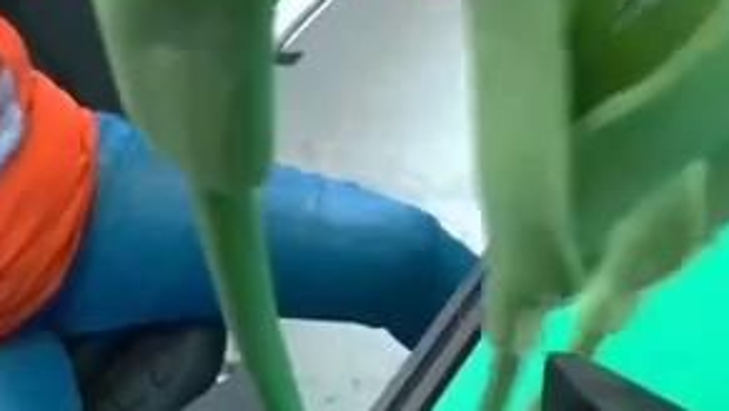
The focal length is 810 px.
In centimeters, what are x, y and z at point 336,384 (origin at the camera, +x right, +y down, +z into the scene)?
(-5.0, 32.1, 143.2)

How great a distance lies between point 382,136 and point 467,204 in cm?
36.0

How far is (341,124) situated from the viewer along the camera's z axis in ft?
6.554

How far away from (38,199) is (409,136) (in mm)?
1234

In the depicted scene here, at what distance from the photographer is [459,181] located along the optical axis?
167.5 cm

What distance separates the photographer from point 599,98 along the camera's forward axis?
0.287ft

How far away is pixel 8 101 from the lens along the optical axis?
680 mm

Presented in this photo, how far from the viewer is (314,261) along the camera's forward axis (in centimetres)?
80.6

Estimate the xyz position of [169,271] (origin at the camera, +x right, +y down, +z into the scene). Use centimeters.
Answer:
(-19.0, 6.5, 77.6)

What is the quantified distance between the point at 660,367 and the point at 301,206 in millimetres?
542

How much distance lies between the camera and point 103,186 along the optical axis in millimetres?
751

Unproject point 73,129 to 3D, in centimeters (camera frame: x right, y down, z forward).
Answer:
(-26.7, -6.9, 74.0)

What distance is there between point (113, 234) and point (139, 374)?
0.557 ft

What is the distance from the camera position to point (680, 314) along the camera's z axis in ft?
1.023

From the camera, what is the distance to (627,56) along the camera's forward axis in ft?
0.281

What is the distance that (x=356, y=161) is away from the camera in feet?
6.117
